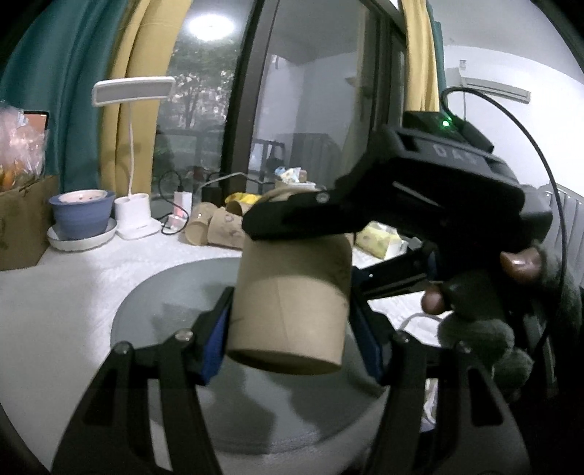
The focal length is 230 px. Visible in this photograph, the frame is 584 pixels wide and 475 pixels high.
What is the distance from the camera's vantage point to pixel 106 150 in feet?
1.132

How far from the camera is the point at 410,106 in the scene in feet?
3.026

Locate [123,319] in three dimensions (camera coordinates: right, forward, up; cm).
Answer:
(-18.1, 18.0, -9.0)

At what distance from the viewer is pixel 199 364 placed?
6.7 centimetres

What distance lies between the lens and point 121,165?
382 millimetres

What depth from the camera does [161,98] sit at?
29.8 cm

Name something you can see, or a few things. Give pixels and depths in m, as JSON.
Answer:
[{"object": "brown paper cup", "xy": [292, 303], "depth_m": 0.086}, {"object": "round grey mat", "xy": [161, 311], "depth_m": 0.213}]

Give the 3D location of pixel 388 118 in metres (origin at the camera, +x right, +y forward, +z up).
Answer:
(0.587, 1.111, 0.705)

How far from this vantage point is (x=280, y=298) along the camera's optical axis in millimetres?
87

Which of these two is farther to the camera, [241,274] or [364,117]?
[364,117]

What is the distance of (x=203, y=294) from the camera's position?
26.5cm

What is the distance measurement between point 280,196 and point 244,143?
2.006 feet

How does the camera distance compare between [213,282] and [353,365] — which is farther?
[213,282]

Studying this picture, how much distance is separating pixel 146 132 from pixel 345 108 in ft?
3.100

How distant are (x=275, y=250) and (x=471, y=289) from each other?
0.099 m

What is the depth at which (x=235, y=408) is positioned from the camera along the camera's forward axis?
0.127 m

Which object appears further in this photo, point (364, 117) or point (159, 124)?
point (364, 117)

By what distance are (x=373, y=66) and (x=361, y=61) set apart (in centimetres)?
13.9
